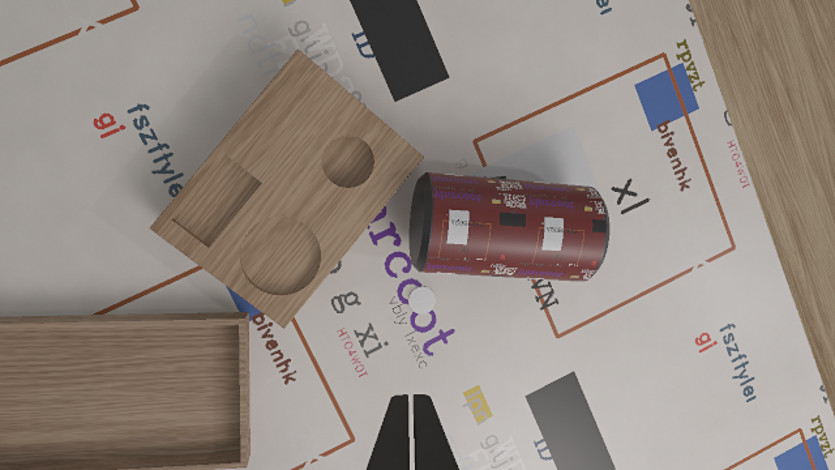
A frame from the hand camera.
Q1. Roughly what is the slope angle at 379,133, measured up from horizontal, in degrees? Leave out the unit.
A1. 0

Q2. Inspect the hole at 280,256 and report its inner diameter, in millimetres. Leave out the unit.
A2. 51

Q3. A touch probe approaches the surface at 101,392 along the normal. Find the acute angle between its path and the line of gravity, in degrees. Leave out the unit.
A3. 0

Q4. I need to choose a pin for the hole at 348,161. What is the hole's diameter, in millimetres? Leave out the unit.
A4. 34

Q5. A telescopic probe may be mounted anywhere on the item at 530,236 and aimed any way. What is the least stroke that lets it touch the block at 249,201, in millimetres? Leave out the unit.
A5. 6

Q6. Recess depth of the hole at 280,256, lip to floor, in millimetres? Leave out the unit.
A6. 6

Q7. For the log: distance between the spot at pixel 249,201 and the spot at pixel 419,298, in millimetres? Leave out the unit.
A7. 138

